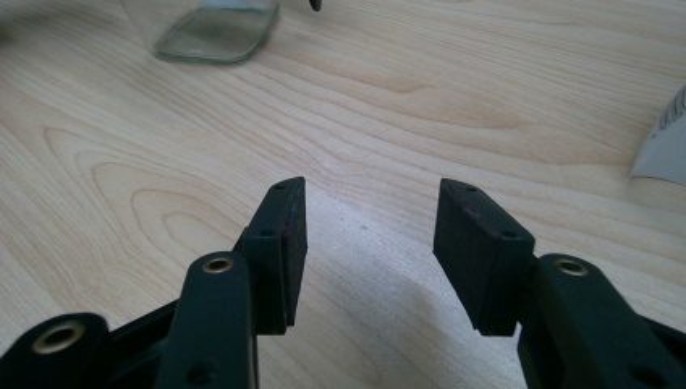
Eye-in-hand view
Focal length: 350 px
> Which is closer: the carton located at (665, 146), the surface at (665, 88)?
Closer: the carton located at (665, 146)
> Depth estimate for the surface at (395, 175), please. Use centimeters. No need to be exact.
Estimated at 15 centimeters.
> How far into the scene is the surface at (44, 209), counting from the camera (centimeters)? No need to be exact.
Roughly 15 centimeters from the viewpoint.
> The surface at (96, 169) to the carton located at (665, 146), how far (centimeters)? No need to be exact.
Close to 23 centimeters.
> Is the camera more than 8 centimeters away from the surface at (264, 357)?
yep
